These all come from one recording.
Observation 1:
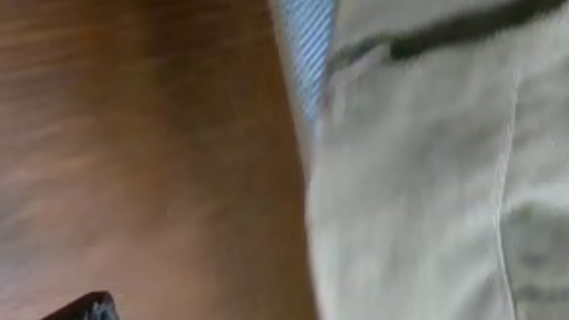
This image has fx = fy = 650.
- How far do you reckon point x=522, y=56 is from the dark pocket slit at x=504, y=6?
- 1.2cm
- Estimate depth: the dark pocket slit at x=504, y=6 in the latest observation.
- 11.3cm
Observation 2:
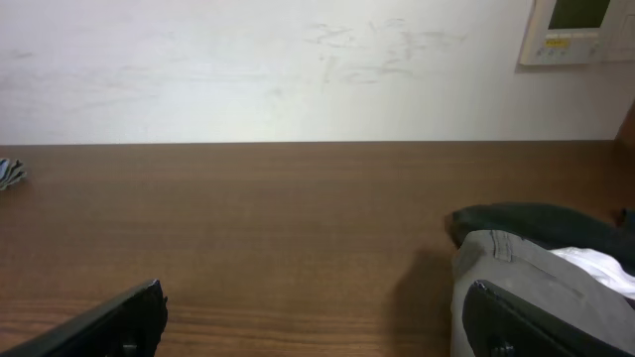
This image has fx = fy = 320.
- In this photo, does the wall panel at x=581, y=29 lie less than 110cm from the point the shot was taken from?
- Yes
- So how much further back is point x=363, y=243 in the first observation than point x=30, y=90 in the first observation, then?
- 2.8cm
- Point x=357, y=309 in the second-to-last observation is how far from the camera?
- 14.4cm
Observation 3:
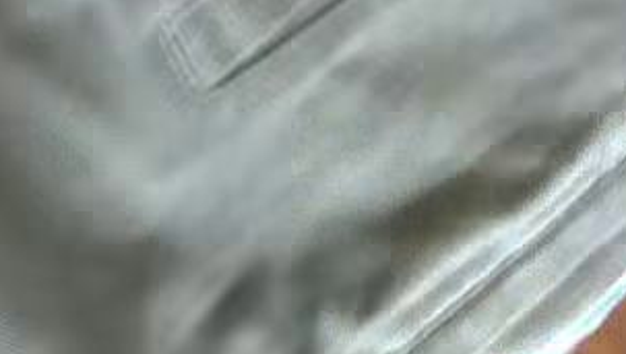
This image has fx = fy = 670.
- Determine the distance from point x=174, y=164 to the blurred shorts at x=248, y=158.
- 1.8cm
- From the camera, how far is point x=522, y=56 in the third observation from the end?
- 12.0cm
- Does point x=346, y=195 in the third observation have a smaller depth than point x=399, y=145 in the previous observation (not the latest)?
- Yes
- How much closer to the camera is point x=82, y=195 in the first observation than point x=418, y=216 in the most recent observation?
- 6.1cm
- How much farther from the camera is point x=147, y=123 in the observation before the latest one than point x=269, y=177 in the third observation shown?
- 46.7cm
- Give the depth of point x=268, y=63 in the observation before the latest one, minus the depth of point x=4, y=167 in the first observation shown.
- 45.3cm
